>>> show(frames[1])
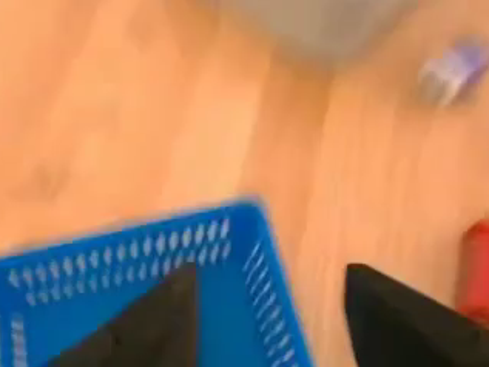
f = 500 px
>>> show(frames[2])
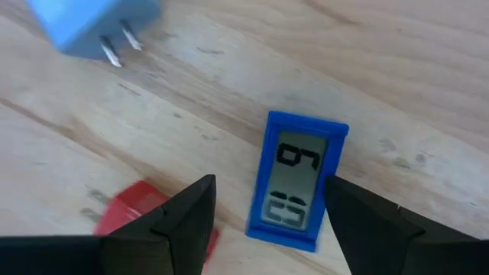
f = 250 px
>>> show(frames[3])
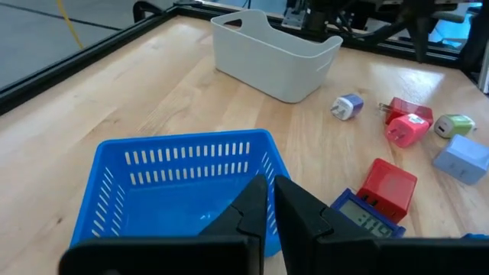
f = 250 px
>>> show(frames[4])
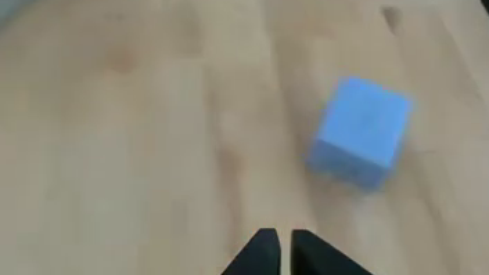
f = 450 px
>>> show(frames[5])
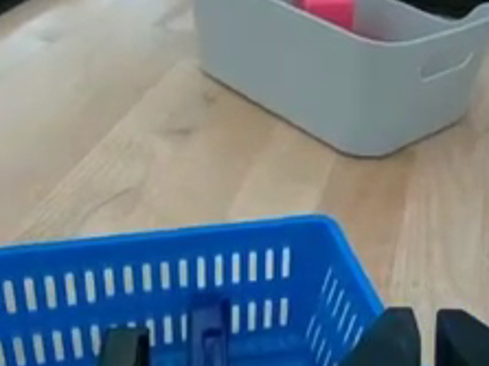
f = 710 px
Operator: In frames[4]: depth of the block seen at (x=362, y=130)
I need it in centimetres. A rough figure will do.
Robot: It's roughly 26 cm from the lens.
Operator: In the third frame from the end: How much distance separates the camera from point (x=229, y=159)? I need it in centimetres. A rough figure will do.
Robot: It's roughly 26 cm from the lens.
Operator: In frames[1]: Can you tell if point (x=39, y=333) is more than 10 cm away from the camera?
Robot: yep
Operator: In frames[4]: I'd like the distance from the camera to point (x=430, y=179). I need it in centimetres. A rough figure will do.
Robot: Somewhere near 28 cm.
